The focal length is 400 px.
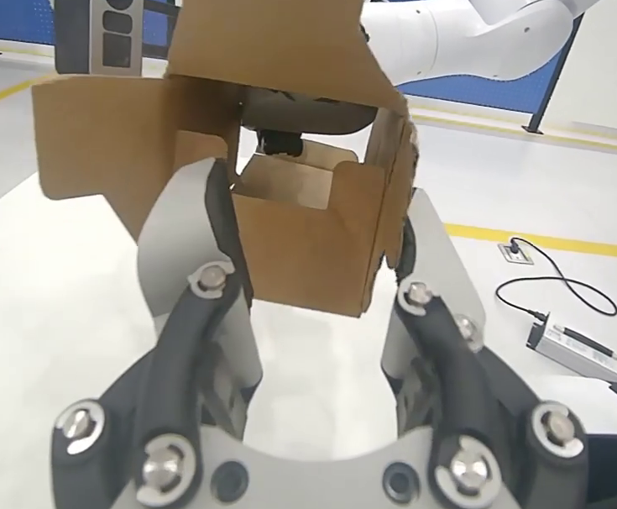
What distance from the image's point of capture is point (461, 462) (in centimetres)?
6.1

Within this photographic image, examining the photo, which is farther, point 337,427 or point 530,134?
point 530,134

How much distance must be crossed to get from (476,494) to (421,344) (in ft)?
0.10

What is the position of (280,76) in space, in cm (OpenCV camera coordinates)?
(-0.8, -5.1, 10.9)

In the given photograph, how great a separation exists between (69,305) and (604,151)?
370.0 cm

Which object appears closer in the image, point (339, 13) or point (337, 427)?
point (339, 13)

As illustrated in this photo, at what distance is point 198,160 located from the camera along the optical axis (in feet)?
0.44

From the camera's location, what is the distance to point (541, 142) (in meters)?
2.93

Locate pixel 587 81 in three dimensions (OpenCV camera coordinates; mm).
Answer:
(2241, -1364, 2936)

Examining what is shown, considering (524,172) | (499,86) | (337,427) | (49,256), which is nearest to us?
(337,427)

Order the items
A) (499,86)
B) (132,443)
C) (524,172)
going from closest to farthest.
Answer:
(132,443), (524,172), (499,86)

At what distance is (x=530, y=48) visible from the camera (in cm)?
36.2

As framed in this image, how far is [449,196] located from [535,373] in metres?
1.10

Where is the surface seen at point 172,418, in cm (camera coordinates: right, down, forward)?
(-2.2, 2.6, 6.8)

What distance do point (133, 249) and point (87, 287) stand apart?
0.07 metres

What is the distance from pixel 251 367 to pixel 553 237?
6.969 feet

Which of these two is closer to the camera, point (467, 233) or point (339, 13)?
point (339, 13)

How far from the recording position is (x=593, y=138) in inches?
125.90

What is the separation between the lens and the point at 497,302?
1.44m

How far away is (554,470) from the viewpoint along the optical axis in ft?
0.21

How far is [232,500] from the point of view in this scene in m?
0.06

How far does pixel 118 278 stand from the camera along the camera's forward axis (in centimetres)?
43.6

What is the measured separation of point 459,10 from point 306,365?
36.7cm
